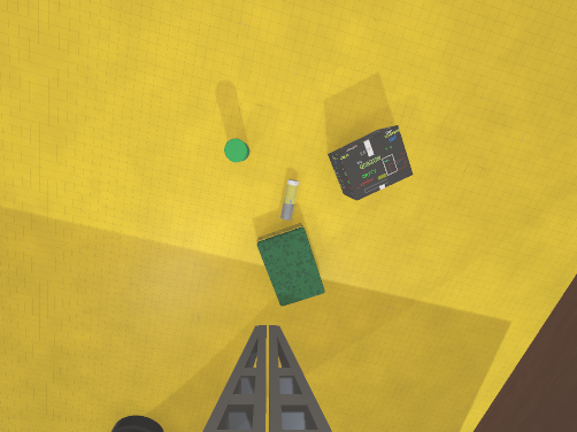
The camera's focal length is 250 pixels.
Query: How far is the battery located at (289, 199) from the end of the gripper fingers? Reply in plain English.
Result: The straight-line distance between the gripper tips and the battery located at (289, 199) is 9.1 in.
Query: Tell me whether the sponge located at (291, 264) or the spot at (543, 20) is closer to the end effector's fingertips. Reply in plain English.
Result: Given the sponge located at (291, 264) and the spot at (543, 20), the closer one to the gripper is the sponge located at (291, 264).
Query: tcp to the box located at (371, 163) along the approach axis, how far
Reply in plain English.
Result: The forward distance from the fingertips along the tool axis to the box located at (371, 163) is 7.6 in.
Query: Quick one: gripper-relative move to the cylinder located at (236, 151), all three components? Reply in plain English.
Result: Using the gripper's own axes, the move from the fingertips to the cylinder located at (236, 151) is 1.3 in to the left, 2.9 in up and 7.3 in forward.
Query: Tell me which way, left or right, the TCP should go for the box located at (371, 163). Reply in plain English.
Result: In the photo, the box located at (371, 163) is found to the right of the gripper.
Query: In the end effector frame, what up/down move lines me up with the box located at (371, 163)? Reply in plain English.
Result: Looking through the wrist camera, the vertical separation between the gripper's forward line and the box located at (371, 163) is 2.4 in up.
